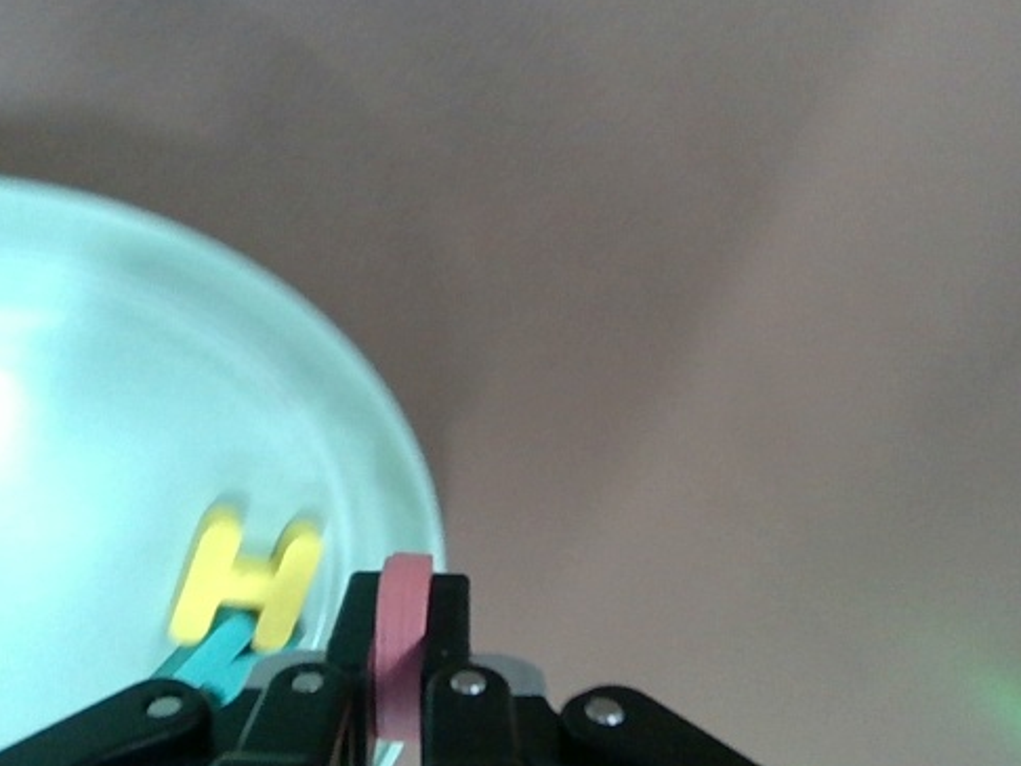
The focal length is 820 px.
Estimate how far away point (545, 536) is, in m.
0.23
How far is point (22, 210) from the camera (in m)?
0.15
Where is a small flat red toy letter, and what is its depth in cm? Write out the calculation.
Location: (402, 647)
Endpoints: (391, 738), (406, 554)
Apparent size = sqrt((406 - 391)^2 + (738 - 554)^2) = 185 px
Physical size ≈ 2.9 cm
Distance = focal length * physical size / apparent size = 820 * 2.9 / 185 = 12.9 cm
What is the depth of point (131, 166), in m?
0.17
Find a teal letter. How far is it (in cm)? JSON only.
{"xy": [217, 664], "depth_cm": 19.3}
